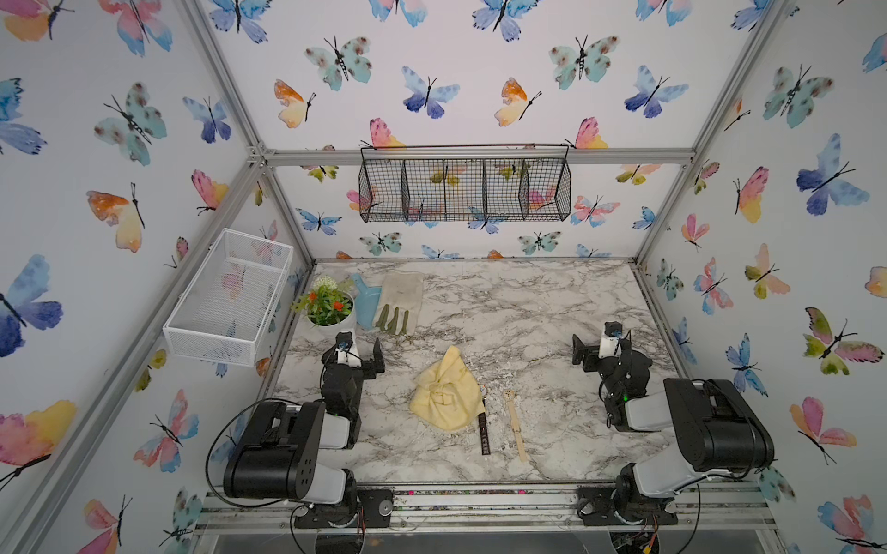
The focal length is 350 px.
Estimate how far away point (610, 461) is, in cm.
82.1
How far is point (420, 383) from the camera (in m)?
0.90
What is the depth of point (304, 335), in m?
1.03
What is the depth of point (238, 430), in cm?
88.8
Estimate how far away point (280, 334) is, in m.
1.09
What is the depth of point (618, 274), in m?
1.20
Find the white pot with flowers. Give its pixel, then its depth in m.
(329, 307), 0.895 m
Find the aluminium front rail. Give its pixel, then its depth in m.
(212, 515), 0.747 m
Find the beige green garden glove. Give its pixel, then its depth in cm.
(402, 291), 111.9 cm
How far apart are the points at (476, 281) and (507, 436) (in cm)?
50.9
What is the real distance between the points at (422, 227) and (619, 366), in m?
0.73
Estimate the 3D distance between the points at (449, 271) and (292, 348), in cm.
54.6
